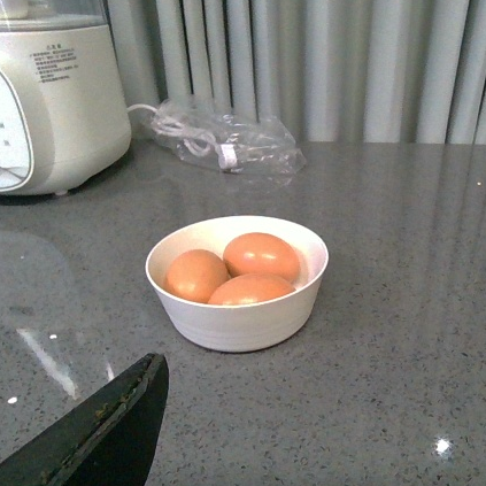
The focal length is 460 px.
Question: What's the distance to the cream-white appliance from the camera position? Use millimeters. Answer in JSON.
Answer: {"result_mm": 439}

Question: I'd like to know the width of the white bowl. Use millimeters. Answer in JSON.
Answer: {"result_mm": 107}

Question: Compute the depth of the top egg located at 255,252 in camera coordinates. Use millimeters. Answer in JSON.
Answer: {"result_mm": 328}

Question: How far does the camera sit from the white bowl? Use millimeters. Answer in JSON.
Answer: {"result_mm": 269}

